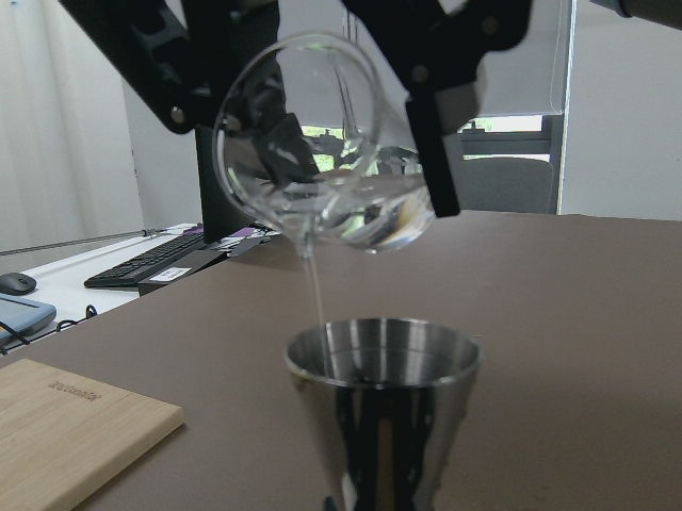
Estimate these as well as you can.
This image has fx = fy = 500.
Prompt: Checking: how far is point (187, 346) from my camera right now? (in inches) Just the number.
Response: 23.7

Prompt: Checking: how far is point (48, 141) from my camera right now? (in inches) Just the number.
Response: 92.8

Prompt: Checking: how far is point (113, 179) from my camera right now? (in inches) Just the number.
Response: 92.5

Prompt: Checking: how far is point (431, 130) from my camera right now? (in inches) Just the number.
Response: 6.0

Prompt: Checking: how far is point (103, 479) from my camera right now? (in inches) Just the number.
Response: 14.9

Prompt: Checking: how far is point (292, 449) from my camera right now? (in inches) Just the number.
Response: 16.2

